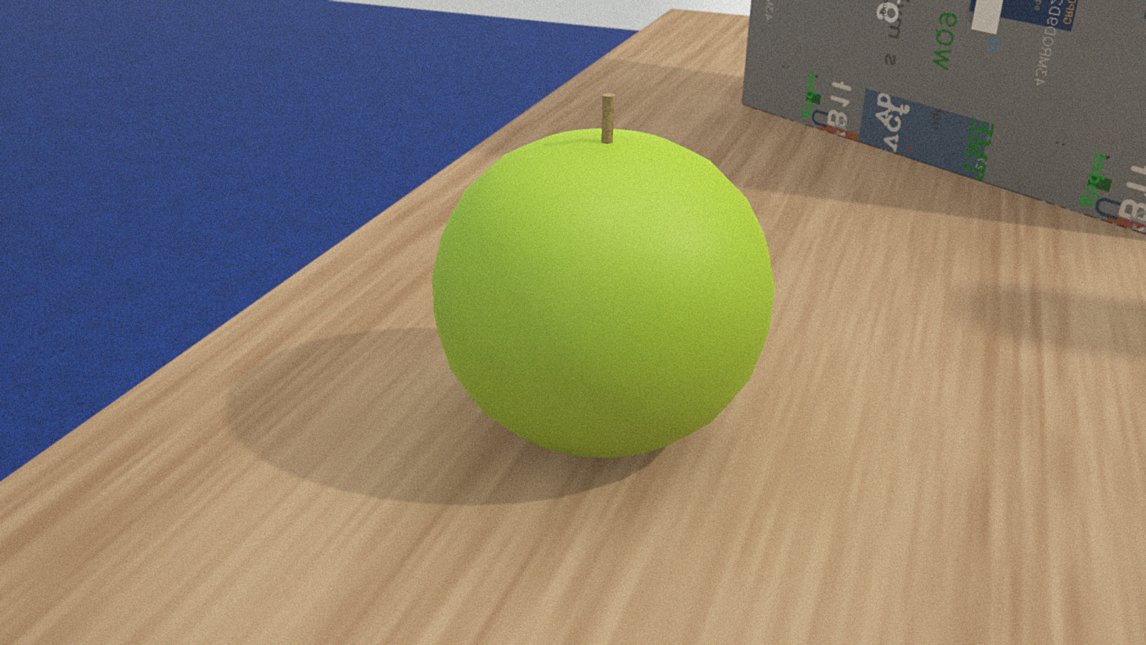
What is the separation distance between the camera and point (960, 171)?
421mm

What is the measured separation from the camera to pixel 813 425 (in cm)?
26.2

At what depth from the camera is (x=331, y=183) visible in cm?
301.0

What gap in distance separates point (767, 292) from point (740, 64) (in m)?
0.37

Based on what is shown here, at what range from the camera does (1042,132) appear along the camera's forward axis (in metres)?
0.39

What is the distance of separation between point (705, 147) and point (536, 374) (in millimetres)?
255

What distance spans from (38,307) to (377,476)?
92.82 inches

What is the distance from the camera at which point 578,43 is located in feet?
14.82

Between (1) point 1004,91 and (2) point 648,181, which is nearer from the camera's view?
(2) point 648,181

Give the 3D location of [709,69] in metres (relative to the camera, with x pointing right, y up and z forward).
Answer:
(0.071, 0.132, 0.561)

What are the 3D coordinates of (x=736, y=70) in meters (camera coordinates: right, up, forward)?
(0.085, 0.131, 0.559)

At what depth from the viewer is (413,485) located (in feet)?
0.78

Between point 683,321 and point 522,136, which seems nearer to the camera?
point 683,321

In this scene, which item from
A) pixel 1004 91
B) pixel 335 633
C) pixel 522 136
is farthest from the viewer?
pixel 522 136

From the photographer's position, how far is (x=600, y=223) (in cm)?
21.0

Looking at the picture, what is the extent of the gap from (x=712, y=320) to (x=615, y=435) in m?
0.03

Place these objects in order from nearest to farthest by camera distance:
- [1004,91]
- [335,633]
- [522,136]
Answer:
[335,633]
[1004,91]
[522,136]

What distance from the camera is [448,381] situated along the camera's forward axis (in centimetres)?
27.8

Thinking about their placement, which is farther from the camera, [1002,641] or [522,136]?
[522,136]

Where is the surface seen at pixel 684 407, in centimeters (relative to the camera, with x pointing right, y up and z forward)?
(2.3, -1.7, 22.1)

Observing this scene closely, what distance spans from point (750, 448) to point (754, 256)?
52 millimetres

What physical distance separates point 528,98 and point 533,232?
365.8 centimetres

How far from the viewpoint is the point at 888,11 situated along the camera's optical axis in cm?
42.7
